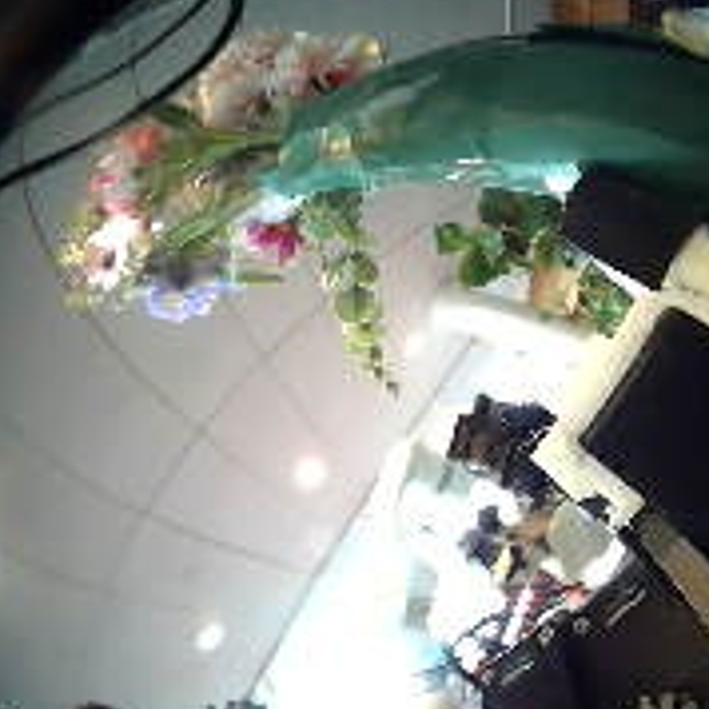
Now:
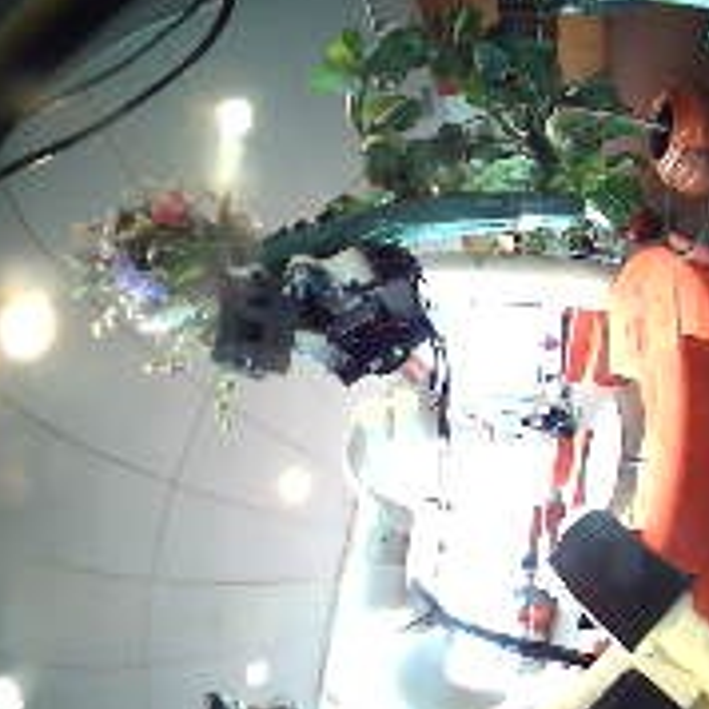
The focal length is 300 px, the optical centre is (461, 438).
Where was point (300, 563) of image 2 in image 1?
[289, 547]
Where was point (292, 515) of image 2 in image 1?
[296, 501]
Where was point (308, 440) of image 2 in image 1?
[336, 439]
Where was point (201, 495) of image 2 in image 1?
[221, 451]
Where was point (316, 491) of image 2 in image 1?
[324, 487]
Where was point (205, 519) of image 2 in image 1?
[216, 475]
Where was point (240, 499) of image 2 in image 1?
[256, 468]
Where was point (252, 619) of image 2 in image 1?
[225, 585]
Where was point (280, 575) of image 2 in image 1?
[266, 552]
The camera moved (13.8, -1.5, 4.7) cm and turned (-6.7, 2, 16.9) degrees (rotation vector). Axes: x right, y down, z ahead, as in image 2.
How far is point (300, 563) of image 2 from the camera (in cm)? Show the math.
Same point in image 1: (289, 547)
Lens distortion: too large to triangulate
Depth ≈ 239.8 cm
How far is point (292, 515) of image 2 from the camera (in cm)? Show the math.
Same point in image 1: (296, 501)
Lens distortion: too large to triangulate
Depth ≈ 228.0 cm
